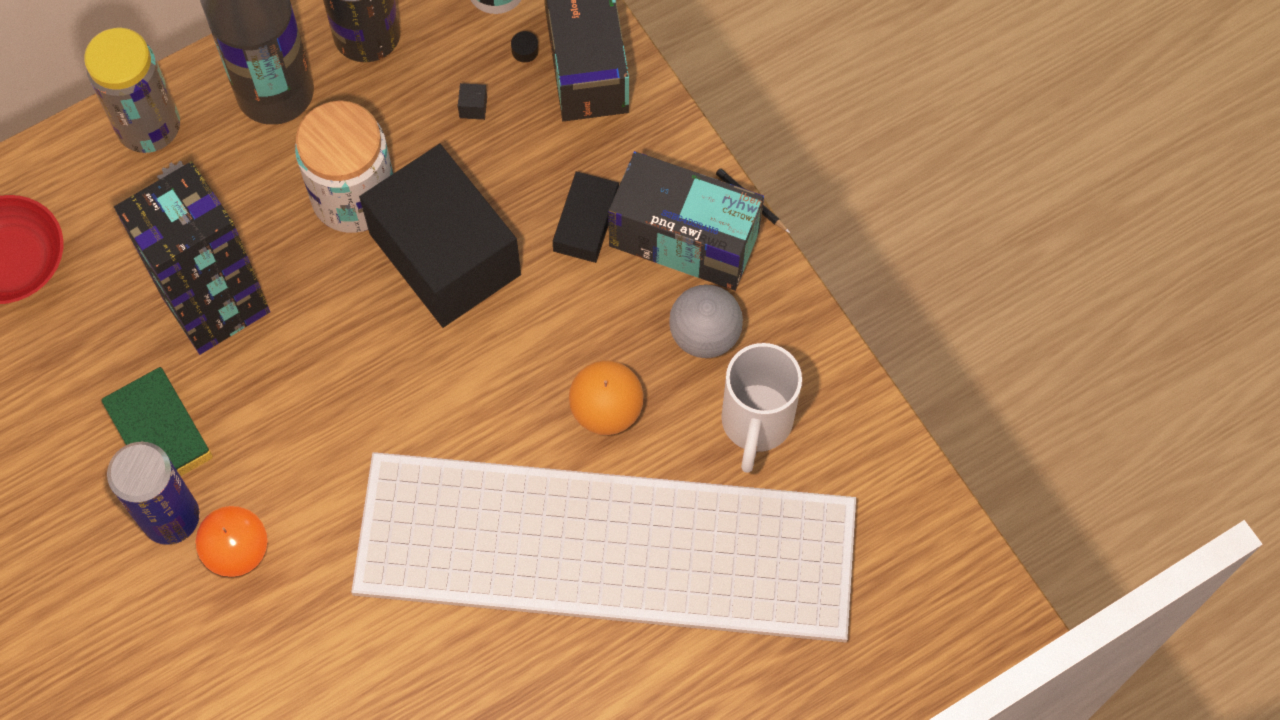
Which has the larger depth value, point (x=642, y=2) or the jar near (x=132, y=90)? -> Looks like point (x=642, y=2).
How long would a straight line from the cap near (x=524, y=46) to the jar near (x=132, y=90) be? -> ~0.38 meters
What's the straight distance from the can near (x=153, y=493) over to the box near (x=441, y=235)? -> Around 0.35 meters.
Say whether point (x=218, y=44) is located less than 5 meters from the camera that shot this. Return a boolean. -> True
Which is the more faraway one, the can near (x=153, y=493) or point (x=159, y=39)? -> Point (x=159, y=39), by depth.
